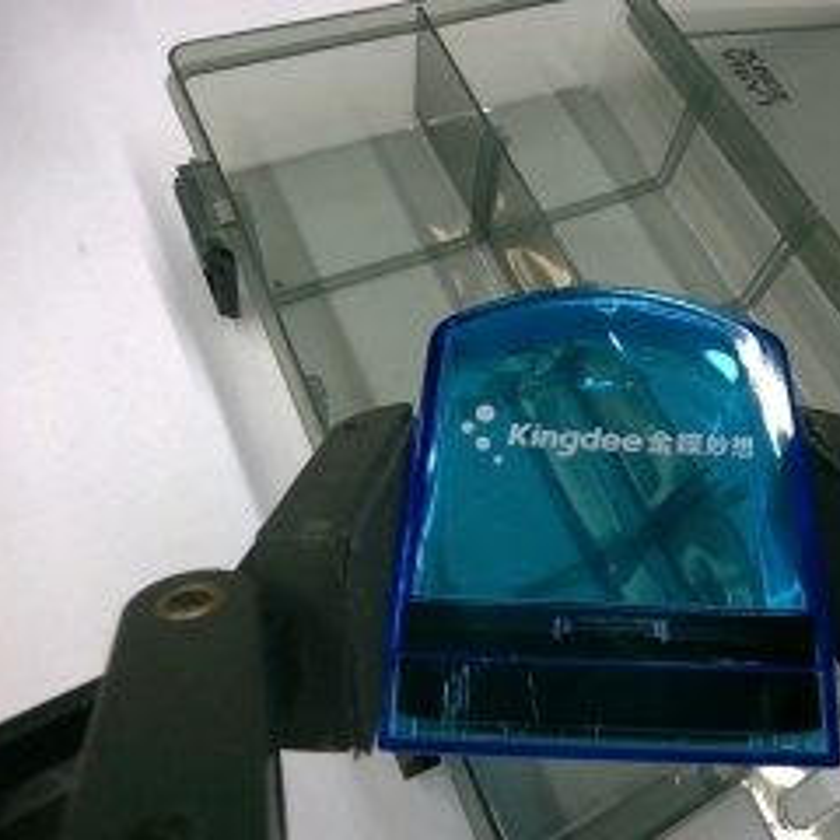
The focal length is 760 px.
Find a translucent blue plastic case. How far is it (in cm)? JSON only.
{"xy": [610, 628], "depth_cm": 7.4}
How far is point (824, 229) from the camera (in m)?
0.186
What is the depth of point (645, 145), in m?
0.241
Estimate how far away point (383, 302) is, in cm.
20.5
